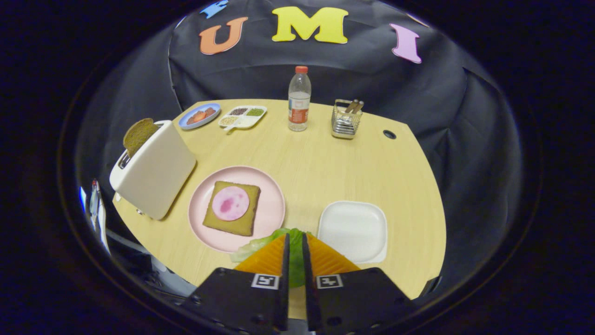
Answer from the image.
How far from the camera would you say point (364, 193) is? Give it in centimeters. Estimated at 31.2 cm.
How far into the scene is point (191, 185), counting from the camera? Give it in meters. I'd estimate 0.295 m.
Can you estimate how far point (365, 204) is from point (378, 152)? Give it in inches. They're about 8.5 in apart.
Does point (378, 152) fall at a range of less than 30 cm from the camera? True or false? False
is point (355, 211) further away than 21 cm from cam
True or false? True
